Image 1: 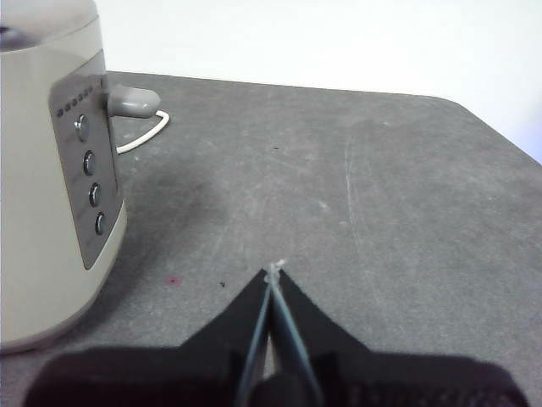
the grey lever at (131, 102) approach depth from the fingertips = 13.1 cm.
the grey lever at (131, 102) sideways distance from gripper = Left by 9.1 cm.
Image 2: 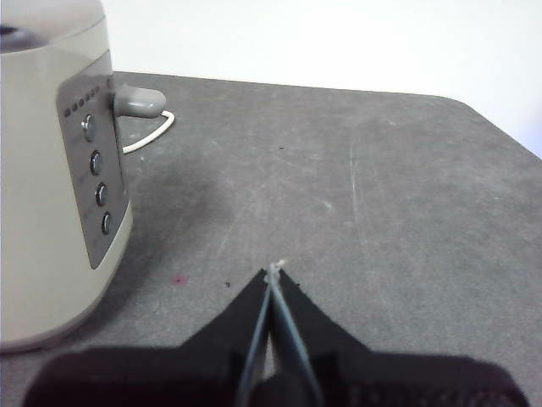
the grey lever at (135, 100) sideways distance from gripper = Left by 8.9 cm.
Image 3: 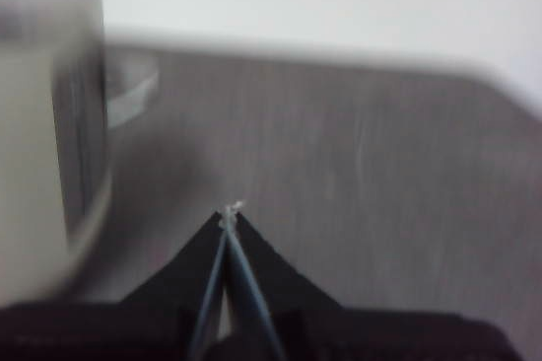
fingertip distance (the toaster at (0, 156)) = 11.6 cm.
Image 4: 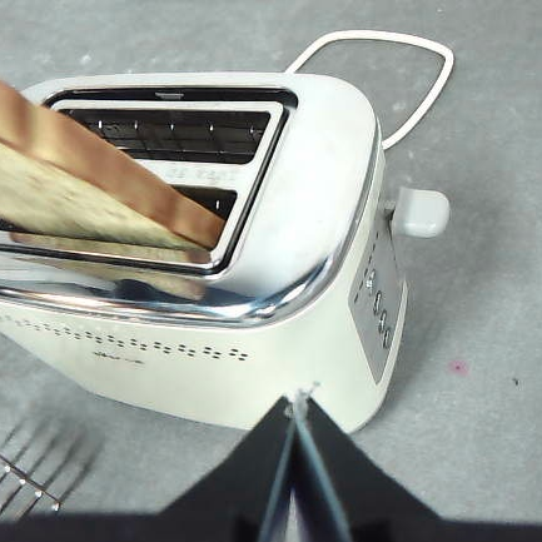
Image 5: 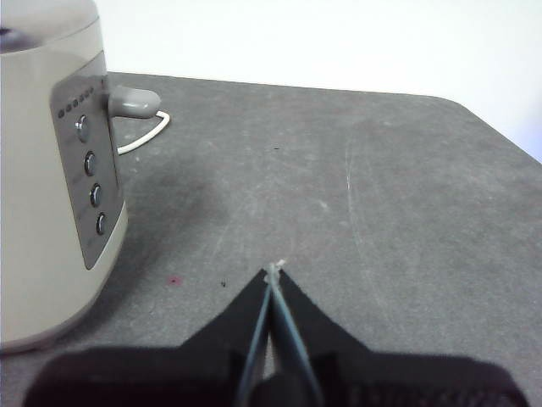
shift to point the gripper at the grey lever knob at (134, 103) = Left by 8.9 cm, up by 4.3 cm.
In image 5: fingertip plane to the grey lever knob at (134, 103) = 13.3 cm.
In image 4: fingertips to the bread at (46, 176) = 13.4 cm.
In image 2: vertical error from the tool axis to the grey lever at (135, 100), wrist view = Up by 4.5 cm.
